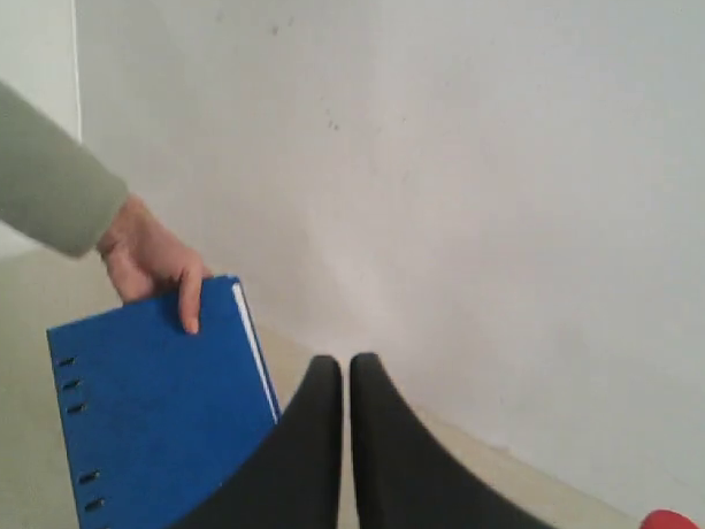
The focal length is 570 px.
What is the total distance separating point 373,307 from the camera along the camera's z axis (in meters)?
0.73

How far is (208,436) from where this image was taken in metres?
0.42

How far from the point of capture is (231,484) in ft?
0.24

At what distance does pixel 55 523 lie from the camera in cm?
53.3

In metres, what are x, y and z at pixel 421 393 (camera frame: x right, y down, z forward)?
(0.087, 0.163, 0.724)

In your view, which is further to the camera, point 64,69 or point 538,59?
point 64,69

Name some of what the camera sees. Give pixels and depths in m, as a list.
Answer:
- binder (155, 415): 0.424 m

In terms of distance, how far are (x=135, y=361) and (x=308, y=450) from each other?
1.313 ft

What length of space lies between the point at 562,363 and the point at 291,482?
58.8cm

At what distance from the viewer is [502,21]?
21.29 inches

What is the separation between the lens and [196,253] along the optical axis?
486 mm

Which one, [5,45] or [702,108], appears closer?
[702,108]

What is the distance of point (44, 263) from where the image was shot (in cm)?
95.8

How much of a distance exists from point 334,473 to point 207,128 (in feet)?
2.62

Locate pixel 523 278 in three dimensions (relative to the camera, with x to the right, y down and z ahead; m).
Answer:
(0.181, 0.015, 0.604)

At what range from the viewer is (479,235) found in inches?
24.36

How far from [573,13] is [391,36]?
0.19 metres

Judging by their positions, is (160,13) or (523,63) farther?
(160,13)
